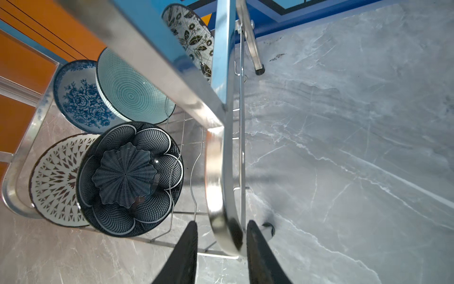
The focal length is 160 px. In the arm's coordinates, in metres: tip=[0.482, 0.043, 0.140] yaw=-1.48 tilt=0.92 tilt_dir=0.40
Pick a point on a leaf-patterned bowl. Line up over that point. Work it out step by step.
Leaf-patterned bowl: pixel (189, 30)
Where the gripper would land: (223, 229)
Gap right in the image: about -0.054 m
Gap up in the image: about 0.214 m
Image right, in the arm's axes = (cos(yaw), sin(yaw)) = (cos(-1.48), sin(-1.48)) = (0.091, -0.996)
Image up, in the arm's axes = (-sin(yaw), cos(yaw)) = (0.996, 0.091)
Move = gap right * image right + gap up * image up = -0.054 * (0.091, -0.996) + 0.214 * (0.996, 0.091) = (0.208, 0.073) m
Target = tip + move = (0.482, 0.043) + (0.208, 0.073) = (0.690, 0.116) m
Distance to move = sqrt(0.208^2 + 0.073^2) = 0.220 m
Lined up to begin with (within 0.02 m)? 0.220 >= 0.02, so no
